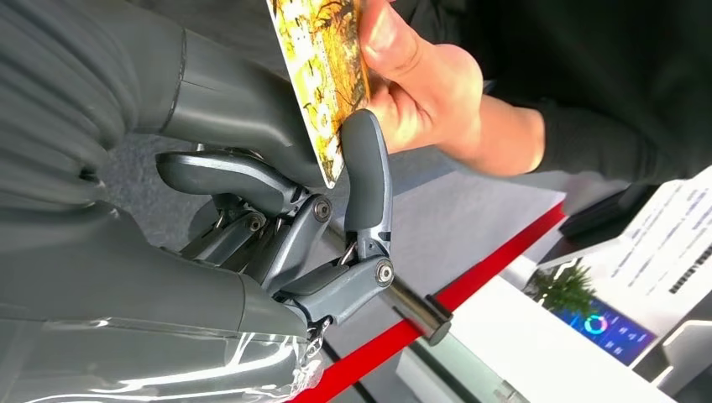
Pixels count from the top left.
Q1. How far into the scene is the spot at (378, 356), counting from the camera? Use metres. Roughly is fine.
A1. 0.60m.

